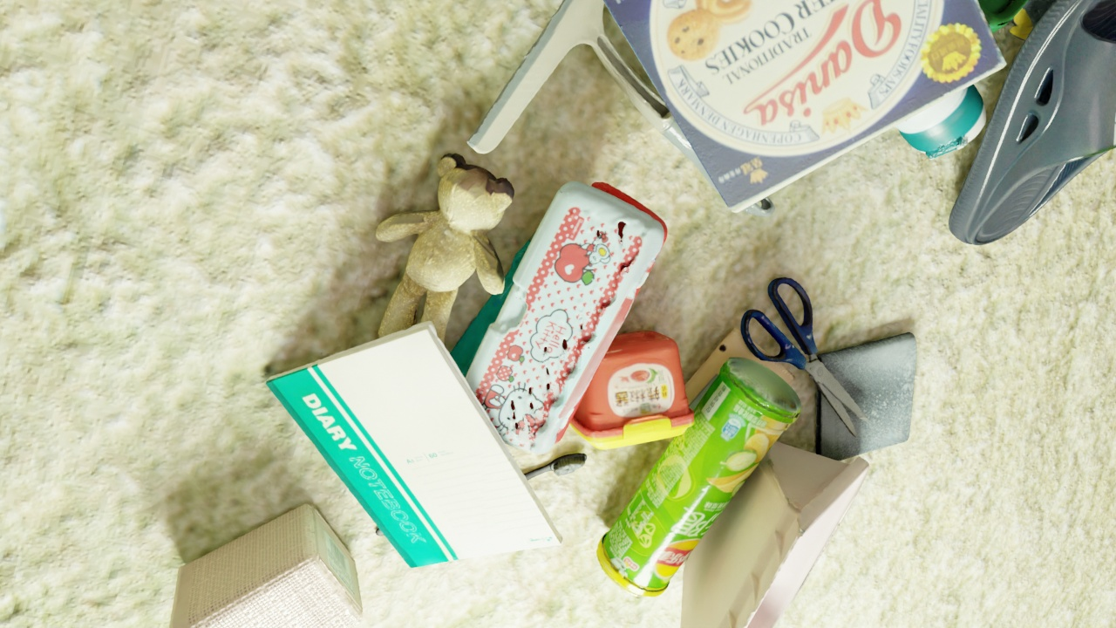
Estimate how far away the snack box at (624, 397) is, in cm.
64.3
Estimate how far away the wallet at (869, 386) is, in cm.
75.3
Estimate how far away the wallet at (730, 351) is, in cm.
70.7
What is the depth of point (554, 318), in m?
0.53
